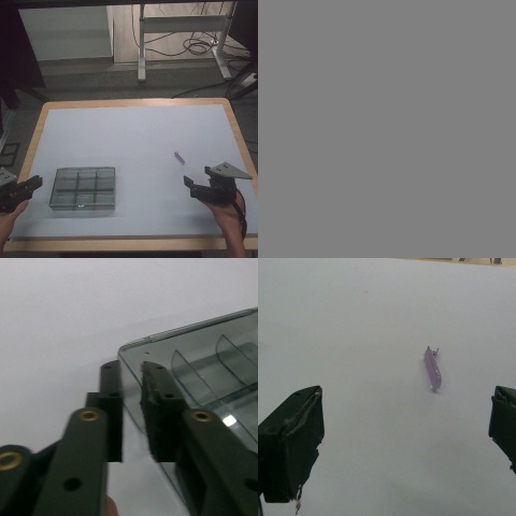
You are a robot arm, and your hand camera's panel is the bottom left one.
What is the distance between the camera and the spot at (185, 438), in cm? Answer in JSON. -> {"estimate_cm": 7.5}
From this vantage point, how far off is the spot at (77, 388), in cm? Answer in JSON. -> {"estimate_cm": 20.5}
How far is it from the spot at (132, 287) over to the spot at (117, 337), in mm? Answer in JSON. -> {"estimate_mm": 105}
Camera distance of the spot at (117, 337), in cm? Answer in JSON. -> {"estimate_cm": 25.3}
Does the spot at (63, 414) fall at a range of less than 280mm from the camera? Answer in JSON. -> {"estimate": true}
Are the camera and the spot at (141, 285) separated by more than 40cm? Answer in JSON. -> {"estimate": false}
